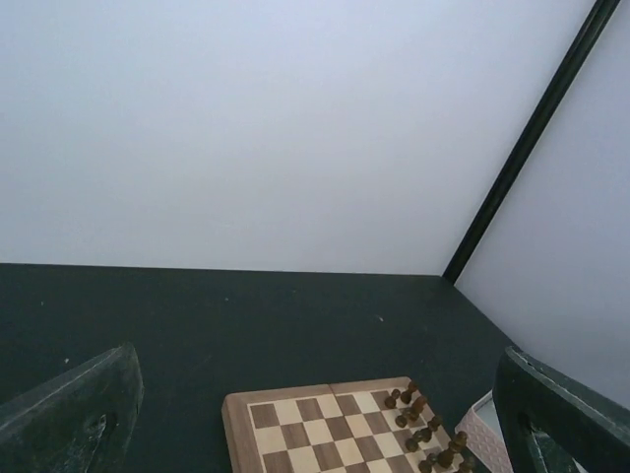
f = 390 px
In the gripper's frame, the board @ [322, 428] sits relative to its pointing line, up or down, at 13.2 inches down.
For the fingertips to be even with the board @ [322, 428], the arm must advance 9.8 inches.
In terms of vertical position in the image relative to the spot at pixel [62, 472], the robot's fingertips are further up.
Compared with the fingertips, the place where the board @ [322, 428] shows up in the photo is lower.
